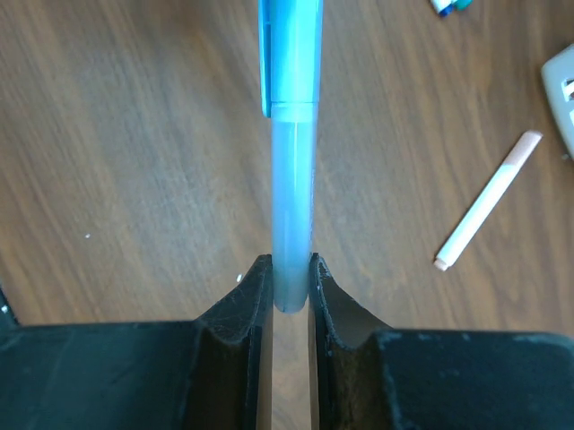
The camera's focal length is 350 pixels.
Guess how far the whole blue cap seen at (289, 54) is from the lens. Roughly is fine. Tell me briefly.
Looks like 107 millimeters.
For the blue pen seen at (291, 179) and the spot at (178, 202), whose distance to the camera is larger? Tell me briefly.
the spot at (178, 202)
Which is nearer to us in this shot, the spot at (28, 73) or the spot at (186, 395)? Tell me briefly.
The spot at (186, 395) is the nearer one.
